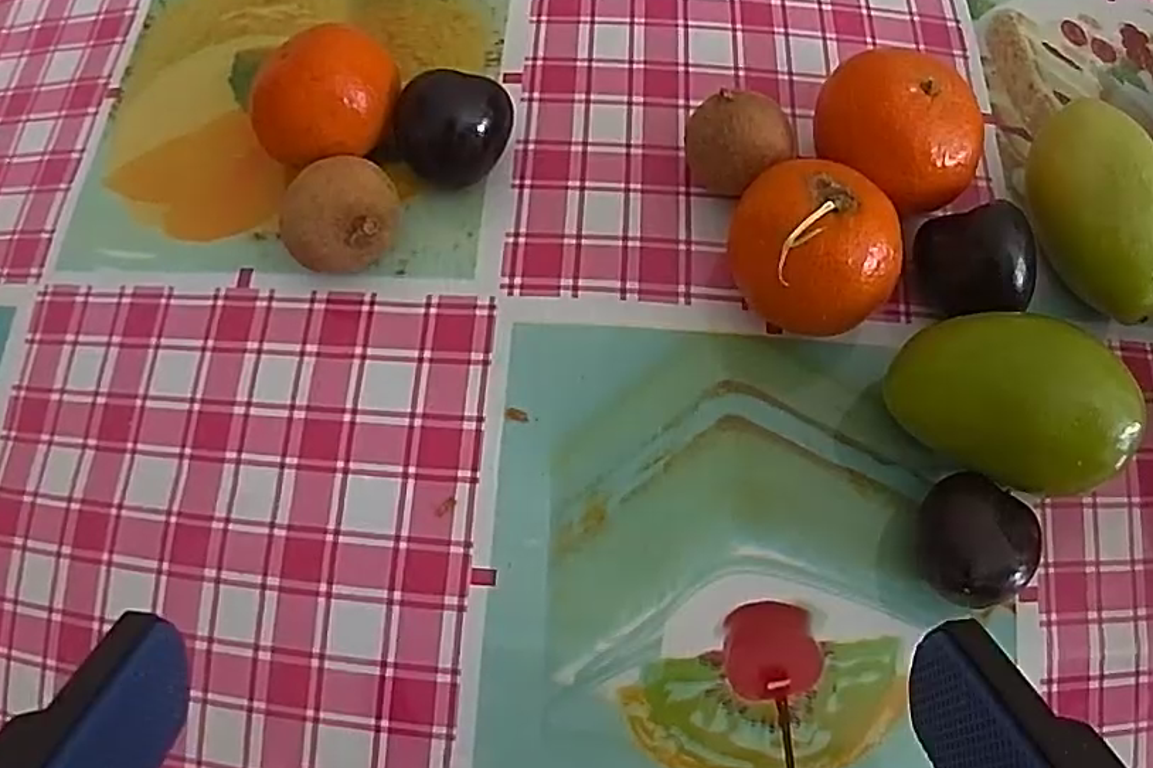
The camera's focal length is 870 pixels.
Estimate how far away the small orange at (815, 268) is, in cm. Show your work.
Real size ≈ 3.5 cm
Edges: (815, 160), (815, 335)
Size in pixels = 335 − 160 = 175 px
Depth = focal length × real size / size in pixels = 870 × 3.5 / 175 = 17.4 cm
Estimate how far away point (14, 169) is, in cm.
21.6
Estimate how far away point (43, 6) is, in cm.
23.9
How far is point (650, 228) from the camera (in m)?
0.20
